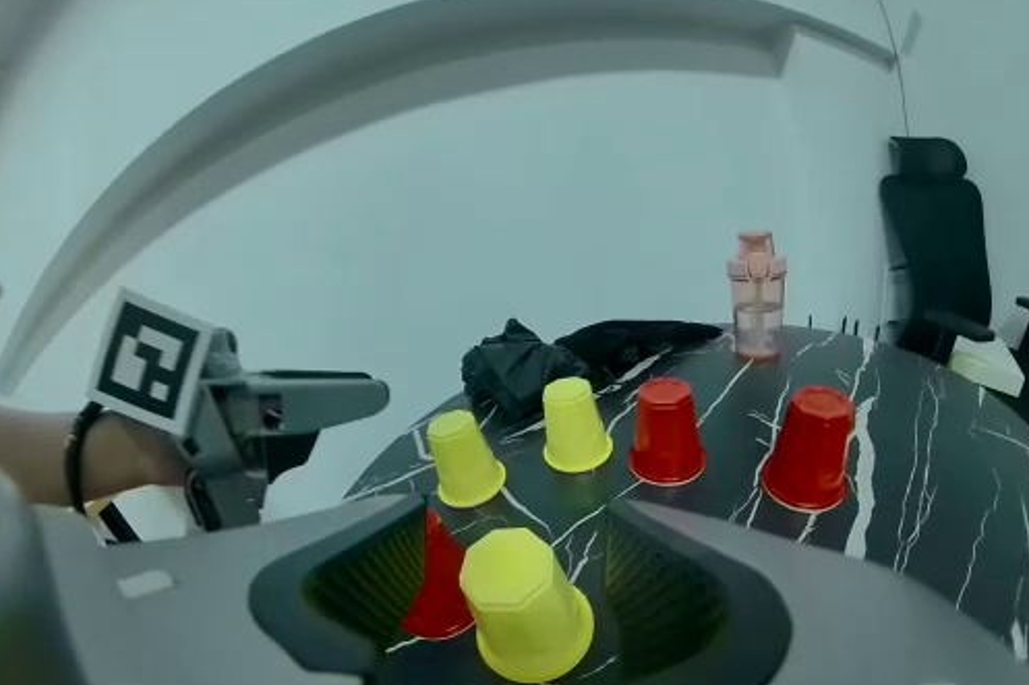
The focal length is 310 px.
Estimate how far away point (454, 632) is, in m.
0.165
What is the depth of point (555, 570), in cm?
13.0
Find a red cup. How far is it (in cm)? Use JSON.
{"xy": [665, 445], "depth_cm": 23.9}
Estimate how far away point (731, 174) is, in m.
0.662
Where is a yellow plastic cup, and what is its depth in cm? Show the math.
Position in the image: (578, 445)
Edge pixels: (545, 425), (601, 425)
Span in pixels = 601 - 545 = 56 px
Actual span ~ 5.5 cm
Depth = focal length * actual span / span in pixels = 310 * 5.5 / 56 = 30.4 cm
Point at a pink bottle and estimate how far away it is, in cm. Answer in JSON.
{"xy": [758, 272], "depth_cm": 33.4}
